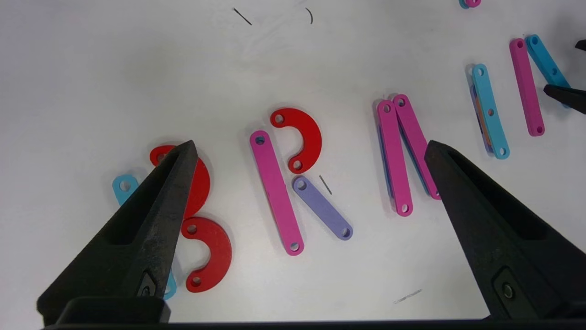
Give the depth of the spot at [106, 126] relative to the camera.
26.7 cm
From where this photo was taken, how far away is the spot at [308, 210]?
31.3 cm
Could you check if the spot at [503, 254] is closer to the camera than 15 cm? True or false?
True
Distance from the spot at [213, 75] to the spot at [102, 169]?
13.3 cm
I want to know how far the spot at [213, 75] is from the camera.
28.8 cm
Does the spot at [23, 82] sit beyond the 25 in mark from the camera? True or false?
False
